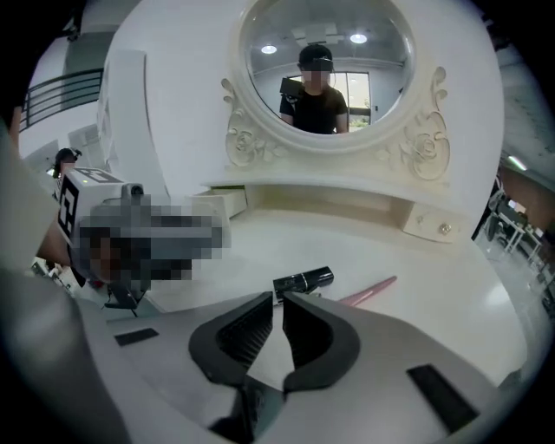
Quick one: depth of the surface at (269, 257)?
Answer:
The camera sees the surface at (269, 257) at a depth of 0.210m.
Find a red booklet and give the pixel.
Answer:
I'd need a view that shows the red booklet, and this one doesn't.
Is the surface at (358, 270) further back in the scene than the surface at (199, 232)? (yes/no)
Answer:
Yes.
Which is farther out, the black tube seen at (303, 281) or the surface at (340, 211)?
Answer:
Between the black tube seen at (303, 281) and the surface at (340, 211), the more distant from the lens is the surface at (340, 211).
